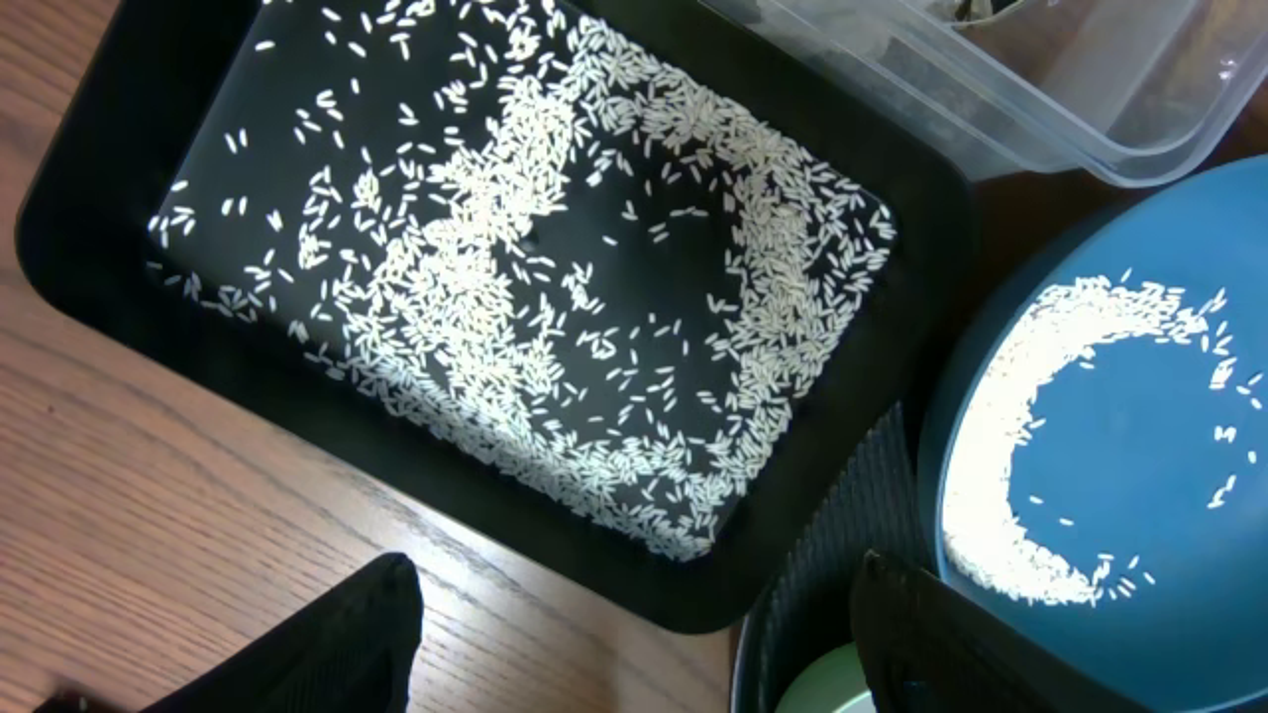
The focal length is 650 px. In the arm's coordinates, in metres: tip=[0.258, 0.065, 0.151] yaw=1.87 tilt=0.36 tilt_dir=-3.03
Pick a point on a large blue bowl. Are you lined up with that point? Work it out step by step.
Large blue bowl: at (1124, 464)
Where the gripper would land: (609, 402)
Offset right in the picture ≈ 0.212 m
Offset up in the picture ≈ -0.025 m
Picture right, in the arm's axes = (cos(yaw), sin(yaw)) = (cos(1.87), sin(1.87)) = (-0.295, 0.956)
Picture up, in the arm's axes = (-sin(yaw), cos(yaw)) = (-0.956, -0.295)
Move = offset right · picture right + offset up · picture up = 0.212 · (-0.295, 0.956) + (-0.025) · (-0.956, -0.295) = (-0.039, 0.210) m
Goal = tip + move = (0.258, 0.065) + (-0.039, 0.210) = (0.219, 0.275) m
Distance to move = √((-0.039)² + 0.210²) = 0.214 m
Lined up (within 0.02 m)? 0.214 ≥ 0.02, so no
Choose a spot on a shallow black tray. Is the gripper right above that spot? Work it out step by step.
Shallow black tray: at (169, 46)
Where the gripper would land: (609, 402)
Offset right in the picture ≈ -0.148 m
Offset up in the picture ≈ 0.123 m
Picture right, in the arm's axes = (cos(yaw), sin(yaw)) = (cos(1.87), sin(1.87)) = (-0.295, 0.956)
Picture up, in the arm's axes = (-sin(yaw), cos(yaw)) = (-0.956, -0.295)
Move = offset right · picture right + offset up · picture up = -0.148 · (-0.295, 0.956) + 0.123 · (-0.956, -0.295) = (-0.074, -0.178) m
Goal = tip + move = (0.258, 0.065) + (-0.074, -0.178) = (0.184, -0.113) m
Distance to move = √((-0.074)² + (-0.178)²) = 0.193 m
Lined up (within 0.02 m)? 0.193 ≥ 0.02, so no
